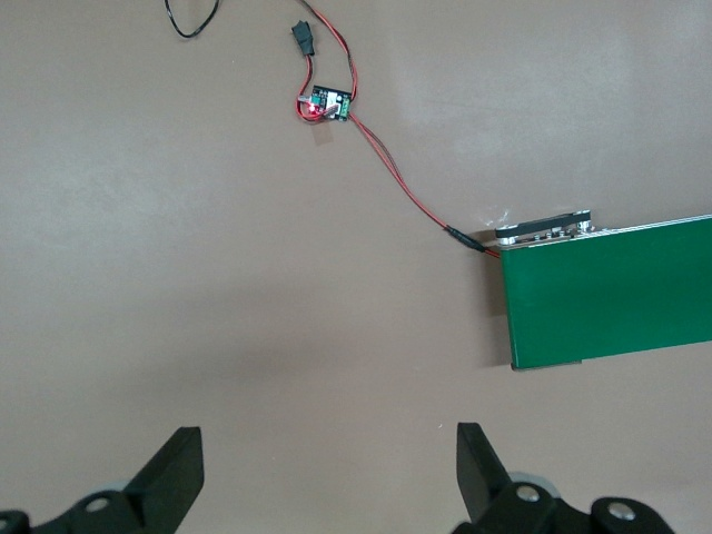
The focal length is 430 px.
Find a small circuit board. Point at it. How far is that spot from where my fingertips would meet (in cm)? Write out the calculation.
Where the fingertips would meet: pixel (332, 434), depth ≈ 16.4 cm
Small circuit board: pixel (325, 97), depth ≈ 53.1 cm
Ahead = object depth − fingertip depth = 53.1 − 16.4 = 36.7 cm
Right of the fingertips ≈ -3.2 cm
Down from the fingertips ≈ -27.8 cm
Distance = √(ahead² + right² + down²) = √(36.7² + (-3.2)² + (-27.8)²) = 46.2 cm
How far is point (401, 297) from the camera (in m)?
0.58
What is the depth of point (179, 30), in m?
0.53
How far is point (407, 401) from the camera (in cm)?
61.2
